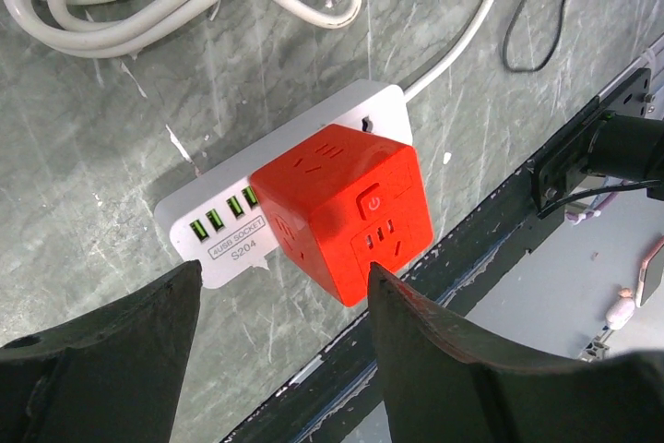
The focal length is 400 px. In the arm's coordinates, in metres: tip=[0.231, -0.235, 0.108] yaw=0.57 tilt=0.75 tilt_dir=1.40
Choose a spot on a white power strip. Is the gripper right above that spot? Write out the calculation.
White power strip: pixel (209, 216)
Going straight down, the gripper lands at: (217, 217)
Offset right in the image ≈ -0.004 m
Offset up in the image ≈ 0.001 m
Image right, in the arm's axes = (cos(yaw), sin(yaw)) = (cos(0.57), sin(0.57)) = (0.842, 0.540)
Image up, in the arm's axes = (-sin(yaw), cos(yaw)) = (-0.540, 0.842)
Move = offset right × image right + offset up × image up = -0.004 × (0.842, 0.540) + 0.001 × (-0.540, 0.842) = (-0.004, -0.001) m
Goal = tip + move = (0.231, -0.235) + (-0.004, -0.001) = (0.227, -0.236) m
Length of the move = √((-0.004)² + (-0.001)²) = 0.004 m
Lined up (within 0.02 m)? 0.004 < 0.02, so yes
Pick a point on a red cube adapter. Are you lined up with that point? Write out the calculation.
Red cube adapter: pixel (339, 191)
Going straight down, the gripper lands at: (217, 217)
Offset right in the image ≈ 0.030 m
Offset up in the image ≈ 0.025 m
Image right, in the arm's axes = (cos(yaw), sin(yaw)) = (cos(0.57), sin(0.57)) = (0.842, 0.540)
Image up, in the arm's axes = (-sin(yaw), cos(yaw)) = (-0.540, 0.842)
Move = offset right × image right + offset up × image up = 0.030 × (0.842, 0.540) + 0.025 × (-0.540, 0.842) = (0.012, 0.037) m
Goal = tip + move = (0.231, -0.235) + (0.012, 0.037) = (0.243, -0.198) m
Length of the move = √(0.012² + 0.037²) = 0.039 m
Lined up (within 0.02 m)? 0.039 ≥ 0.02, so no
